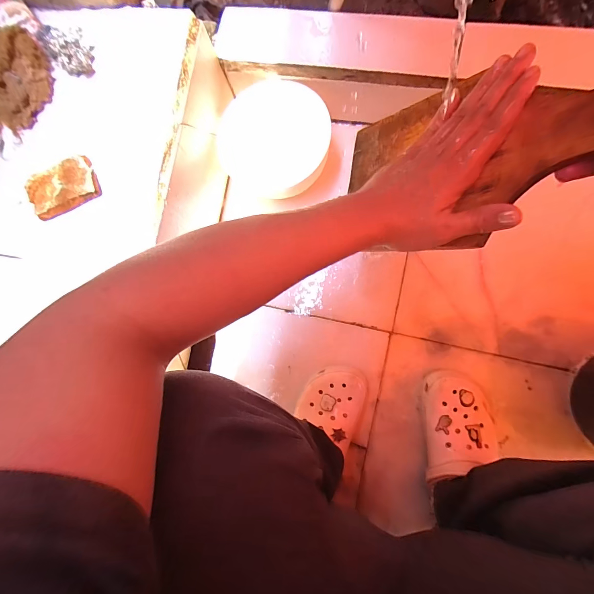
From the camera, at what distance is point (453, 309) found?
552 mm

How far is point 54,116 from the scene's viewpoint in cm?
46.7

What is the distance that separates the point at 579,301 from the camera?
52.2cm

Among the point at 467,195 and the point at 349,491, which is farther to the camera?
the point at 349,491

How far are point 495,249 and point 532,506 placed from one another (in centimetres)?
39.9

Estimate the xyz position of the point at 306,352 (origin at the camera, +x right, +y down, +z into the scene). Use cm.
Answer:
(1.9, 10.6, 59.3)

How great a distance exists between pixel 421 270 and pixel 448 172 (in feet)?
1.04

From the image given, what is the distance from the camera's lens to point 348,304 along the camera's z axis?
23.27 inches

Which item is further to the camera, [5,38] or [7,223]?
[7,223]

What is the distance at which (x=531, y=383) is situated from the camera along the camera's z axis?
52.3 cm

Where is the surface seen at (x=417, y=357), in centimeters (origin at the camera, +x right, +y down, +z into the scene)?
(21.6, 10.9, 55.8)

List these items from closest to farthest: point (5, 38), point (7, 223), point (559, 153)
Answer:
point (559, 153), point (5, 38), point (7, 223)

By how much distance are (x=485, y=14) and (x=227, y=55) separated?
0.51 m

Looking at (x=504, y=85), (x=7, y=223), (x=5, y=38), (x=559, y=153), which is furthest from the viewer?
(x=7, y=223)

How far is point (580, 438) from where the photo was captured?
0.49 metres

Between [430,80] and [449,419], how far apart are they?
527 mm

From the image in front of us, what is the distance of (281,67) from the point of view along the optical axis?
0.51 meters

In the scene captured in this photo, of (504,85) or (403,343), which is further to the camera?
(403,343)

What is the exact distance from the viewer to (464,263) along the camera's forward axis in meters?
0.55

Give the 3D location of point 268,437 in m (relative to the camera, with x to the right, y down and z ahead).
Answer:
(-0.018, 0.088, 0.196)

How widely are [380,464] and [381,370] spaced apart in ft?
0.54

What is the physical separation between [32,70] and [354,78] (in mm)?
466

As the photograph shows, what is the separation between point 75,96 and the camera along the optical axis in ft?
1.53
